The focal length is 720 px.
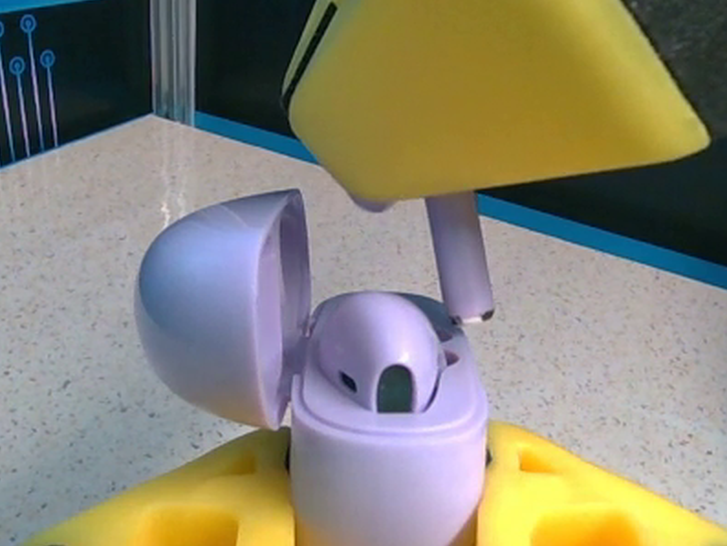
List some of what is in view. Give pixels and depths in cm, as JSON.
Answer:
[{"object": "lavender charging case", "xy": [385, 479], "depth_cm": 6.5}]

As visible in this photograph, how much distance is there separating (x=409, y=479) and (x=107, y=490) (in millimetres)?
358

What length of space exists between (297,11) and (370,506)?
2.569 feet

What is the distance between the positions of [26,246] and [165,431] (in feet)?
0.808

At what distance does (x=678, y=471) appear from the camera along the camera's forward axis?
1.423 ft

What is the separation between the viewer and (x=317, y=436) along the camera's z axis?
0.067 meters

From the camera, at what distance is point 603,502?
6.9cm

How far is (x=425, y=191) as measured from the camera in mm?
77

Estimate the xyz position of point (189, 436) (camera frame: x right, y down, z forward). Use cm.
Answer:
(-10.0, 9.3, 42.0)

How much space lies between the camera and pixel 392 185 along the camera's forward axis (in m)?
0.079

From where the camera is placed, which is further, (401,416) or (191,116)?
(191,116)

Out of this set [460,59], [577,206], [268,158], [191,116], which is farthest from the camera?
[191,116]

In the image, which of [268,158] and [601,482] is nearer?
[601,482]

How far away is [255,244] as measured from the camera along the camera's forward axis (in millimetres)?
69

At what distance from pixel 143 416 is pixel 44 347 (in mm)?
97

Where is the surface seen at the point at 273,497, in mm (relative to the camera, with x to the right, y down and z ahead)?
(-9, 22, 72)

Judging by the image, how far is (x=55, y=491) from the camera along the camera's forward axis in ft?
1.240

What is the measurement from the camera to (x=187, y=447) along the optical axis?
41.1cm
